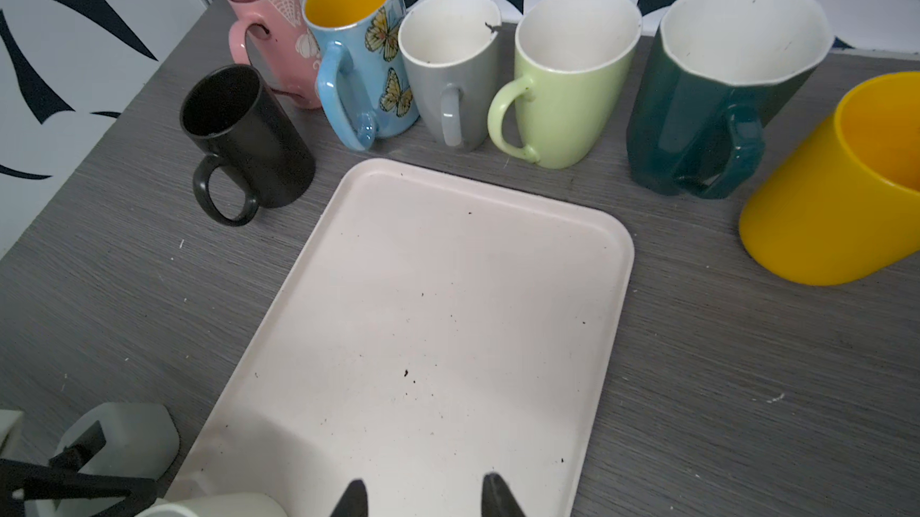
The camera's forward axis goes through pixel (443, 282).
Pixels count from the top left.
> Determine where the black mug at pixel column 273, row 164 lies with respect to the gripper's fingertips, reporting x, y, z in millimeters with camera axes x right, y up, z backward.
(-148, 157, -241)
